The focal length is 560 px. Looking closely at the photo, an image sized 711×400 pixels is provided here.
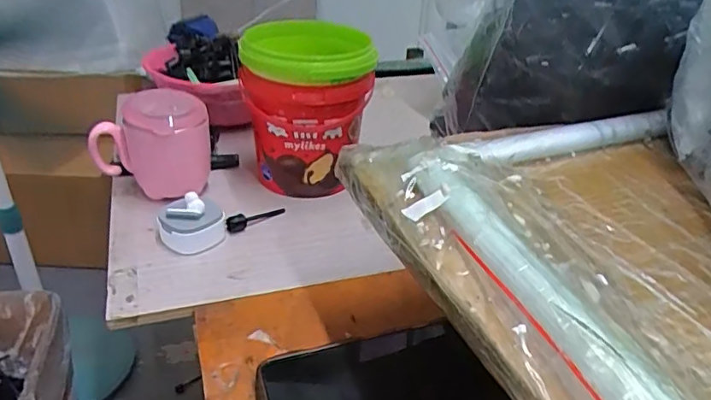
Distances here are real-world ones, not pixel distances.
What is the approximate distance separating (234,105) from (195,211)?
0.242 metres

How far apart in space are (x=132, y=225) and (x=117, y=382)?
877 millimetres

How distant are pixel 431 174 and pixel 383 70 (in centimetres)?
73.2

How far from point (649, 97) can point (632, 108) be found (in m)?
0.014

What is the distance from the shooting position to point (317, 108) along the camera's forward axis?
20.93 inches

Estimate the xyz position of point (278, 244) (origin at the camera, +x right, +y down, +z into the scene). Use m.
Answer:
(-0.073, 0.041, 0.524)

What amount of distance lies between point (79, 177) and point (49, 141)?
0.382 feet

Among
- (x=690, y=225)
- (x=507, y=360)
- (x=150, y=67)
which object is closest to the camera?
(x=507, y=360)

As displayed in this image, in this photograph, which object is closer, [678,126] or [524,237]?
[524,237]

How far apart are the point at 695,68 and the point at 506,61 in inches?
5.33

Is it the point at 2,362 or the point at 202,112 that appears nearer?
the point at 202,112

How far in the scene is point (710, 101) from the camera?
0.323 meters

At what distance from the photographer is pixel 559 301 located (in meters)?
0.228

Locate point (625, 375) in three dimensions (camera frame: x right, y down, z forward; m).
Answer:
(0.094, 0.061, 0.194)

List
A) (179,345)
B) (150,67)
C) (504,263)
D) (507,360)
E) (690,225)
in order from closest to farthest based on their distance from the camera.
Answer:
(507,360) < (504,263) < (690,225) < (150,67) < (179,345)

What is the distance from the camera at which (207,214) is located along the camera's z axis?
502mm

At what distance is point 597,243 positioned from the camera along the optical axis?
0.957 feet

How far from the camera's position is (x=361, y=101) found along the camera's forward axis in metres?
0.558

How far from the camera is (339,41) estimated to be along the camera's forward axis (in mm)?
641

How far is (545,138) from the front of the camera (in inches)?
14.75

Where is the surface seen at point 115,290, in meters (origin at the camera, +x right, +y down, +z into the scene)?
(-0.197, 0.074, 0.457)

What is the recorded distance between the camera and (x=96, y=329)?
4.013 ft

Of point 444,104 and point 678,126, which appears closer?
point 678,126
